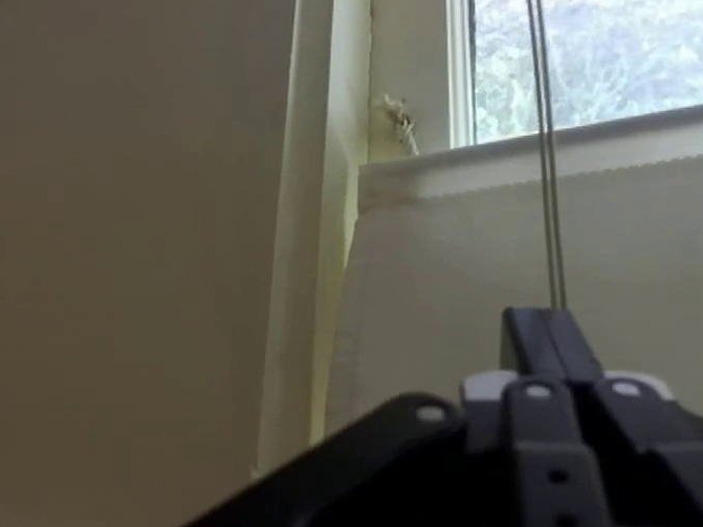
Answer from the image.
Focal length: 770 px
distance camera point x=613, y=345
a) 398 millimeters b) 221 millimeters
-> b)
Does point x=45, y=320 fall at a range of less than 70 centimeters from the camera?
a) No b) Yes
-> b)
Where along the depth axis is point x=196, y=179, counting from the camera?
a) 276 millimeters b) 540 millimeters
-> a)
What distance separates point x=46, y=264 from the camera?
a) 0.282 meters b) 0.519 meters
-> a)
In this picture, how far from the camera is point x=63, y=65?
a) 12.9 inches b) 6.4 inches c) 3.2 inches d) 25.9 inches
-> a)
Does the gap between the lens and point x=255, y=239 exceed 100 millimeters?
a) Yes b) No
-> a)
